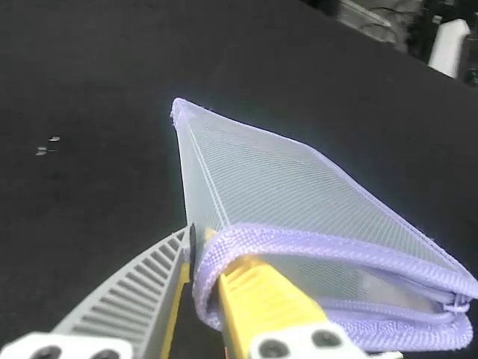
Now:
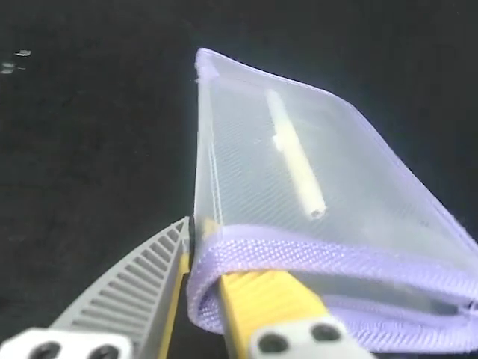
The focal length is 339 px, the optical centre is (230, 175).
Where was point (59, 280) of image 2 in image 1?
hidden
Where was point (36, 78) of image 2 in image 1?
[64, 156]
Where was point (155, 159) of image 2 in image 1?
[161, 217]
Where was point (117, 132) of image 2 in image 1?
[129, 195]
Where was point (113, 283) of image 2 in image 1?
on the gripper
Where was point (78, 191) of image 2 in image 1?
[96, 247]
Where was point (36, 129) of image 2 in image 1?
[63, 198]
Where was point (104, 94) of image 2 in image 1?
[119, 166]
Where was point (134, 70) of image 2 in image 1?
[142, 146]
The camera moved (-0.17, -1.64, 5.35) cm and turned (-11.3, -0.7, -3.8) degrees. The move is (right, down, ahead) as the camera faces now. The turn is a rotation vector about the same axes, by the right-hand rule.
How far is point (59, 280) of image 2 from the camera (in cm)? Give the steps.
In image 1: hidden, so can't triangulate
Depth ~ 26.3 cm
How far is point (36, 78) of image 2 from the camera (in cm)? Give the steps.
In image 1: (64, 156)
Lens distortion: small
Corrected for the turn = (64, 156) rotated by (11.3, 0.7, 3.8) degrees = (67, 76)
Disparity in x = 67 - 36 = 31 px
Pixels from centre = 67 - 230 = -163 px
Depth = (focal length * move right - pixels from centre * move ahead) / disparity = (339 * (-0.17) - (-163) * 5.35) / 31 = (-57.63 - (-872.05)) / 31 = 814.42 / 31 = 26.3 cm
